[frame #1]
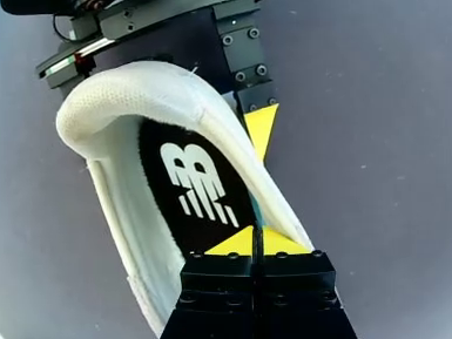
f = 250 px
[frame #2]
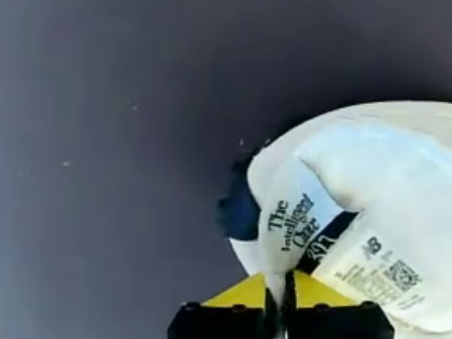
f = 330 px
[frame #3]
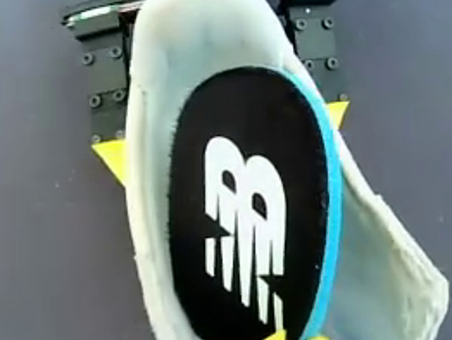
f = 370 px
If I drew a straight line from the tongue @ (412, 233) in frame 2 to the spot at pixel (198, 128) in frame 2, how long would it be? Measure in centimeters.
about 10.4 cm
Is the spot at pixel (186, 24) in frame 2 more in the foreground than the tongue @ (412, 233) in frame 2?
nope
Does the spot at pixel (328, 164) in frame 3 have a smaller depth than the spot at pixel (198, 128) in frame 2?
yep
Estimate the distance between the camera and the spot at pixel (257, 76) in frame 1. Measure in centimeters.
about 12.2 cm
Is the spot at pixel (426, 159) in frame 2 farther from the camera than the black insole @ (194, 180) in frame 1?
nope
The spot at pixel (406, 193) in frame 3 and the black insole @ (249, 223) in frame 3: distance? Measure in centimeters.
about 13.6 cm
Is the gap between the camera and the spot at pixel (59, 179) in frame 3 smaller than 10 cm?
nope
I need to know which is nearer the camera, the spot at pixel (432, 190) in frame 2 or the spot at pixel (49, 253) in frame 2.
the spot at pixel (432, 190) in frame 2
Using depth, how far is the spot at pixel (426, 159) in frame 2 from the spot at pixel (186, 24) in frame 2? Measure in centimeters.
about 11.5 cm
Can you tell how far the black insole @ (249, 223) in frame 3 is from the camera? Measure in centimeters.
about 10.5 cm
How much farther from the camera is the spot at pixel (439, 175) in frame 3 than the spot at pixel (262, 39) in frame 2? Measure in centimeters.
6.6 cm
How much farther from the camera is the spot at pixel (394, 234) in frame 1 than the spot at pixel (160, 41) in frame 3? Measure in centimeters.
7.5 cm
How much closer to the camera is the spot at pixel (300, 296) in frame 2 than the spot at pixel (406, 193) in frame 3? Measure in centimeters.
10.6 cm
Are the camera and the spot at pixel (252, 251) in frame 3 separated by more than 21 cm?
nope
